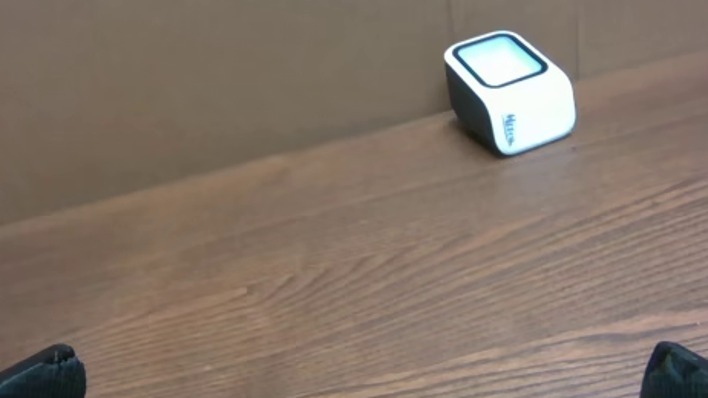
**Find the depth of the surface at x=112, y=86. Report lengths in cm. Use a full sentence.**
The estimated depth of the surface at x=112, y=86 from the camera is 58.7 cm.

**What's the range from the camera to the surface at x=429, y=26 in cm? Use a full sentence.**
The range from the camera to the surface at x=429, y=26 is 57.5 cm.

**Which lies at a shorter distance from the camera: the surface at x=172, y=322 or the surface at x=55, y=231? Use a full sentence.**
Looking at the surface at x=172, y=322 and the surface at x=55, y=231, what sits nearer the lens is the surface at x=172, y=322.

